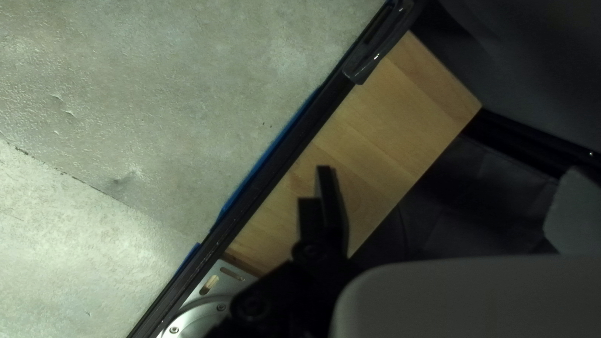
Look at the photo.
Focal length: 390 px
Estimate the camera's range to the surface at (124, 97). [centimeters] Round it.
33 cm
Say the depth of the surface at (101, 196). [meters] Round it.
0.36 m
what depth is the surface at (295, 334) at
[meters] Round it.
0.11 m
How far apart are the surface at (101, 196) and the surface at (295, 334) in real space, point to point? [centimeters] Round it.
31 cm
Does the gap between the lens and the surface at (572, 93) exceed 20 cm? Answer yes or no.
yes
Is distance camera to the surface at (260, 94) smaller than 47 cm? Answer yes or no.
yes
